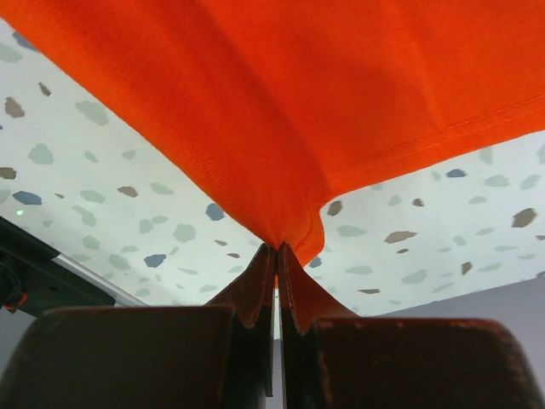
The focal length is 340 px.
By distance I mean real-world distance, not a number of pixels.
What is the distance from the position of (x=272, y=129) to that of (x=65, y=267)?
0.205m

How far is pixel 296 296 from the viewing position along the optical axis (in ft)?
0.284

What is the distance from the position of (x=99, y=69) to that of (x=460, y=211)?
0.213 meters

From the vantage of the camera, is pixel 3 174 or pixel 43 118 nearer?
pixel 43 118

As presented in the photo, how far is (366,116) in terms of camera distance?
0.160 meters

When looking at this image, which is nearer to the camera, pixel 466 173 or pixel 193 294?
pixel 466 173

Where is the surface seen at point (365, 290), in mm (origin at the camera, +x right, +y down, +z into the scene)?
(74, 69, 285)

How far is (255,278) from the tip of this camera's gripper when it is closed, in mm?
49

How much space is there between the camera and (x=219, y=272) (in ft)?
0.863

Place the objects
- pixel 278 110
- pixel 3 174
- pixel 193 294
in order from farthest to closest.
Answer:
pixel 193 294
pixel 3 174
pixel 278 110

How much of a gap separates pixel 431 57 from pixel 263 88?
0.073 meters

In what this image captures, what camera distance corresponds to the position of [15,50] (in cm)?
14.2

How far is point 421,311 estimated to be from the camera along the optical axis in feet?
1.009

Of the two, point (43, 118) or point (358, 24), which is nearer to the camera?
point (358, 24)

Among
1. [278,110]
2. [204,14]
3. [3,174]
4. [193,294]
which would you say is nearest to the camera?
[204,14]

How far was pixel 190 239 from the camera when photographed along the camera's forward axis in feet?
0.766

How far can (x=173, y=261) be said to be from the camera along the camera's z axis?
25.2 cm

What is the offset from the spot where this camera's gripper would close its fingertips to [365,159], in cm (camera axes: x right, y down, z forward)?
(4.7, -4.4, 2.6)

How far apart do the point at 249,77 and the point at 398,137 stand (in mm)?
79

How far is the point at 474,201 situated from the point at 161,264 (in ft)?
0.731

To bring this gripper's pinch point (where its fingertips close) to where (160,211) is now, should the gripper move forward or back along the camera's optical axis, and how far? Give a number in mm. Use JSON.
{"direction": "forward", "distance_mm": 64}

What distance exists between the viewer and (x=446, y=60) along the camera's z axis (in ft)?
0.467

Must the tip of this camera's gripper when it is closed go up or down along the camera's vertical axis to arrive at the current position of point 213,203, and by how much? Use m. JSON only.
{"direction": "up", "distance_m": 0.022}

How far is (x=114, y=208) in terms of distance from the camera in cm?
21.1

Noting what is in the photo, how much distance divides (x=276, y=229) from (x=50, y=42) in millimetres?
110

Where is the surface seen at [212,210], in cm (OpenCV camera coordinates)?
(-4.2, 0.0, 21.3)

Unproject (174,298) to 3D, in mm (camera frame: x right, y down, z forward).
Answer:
(-92, 78, 292)
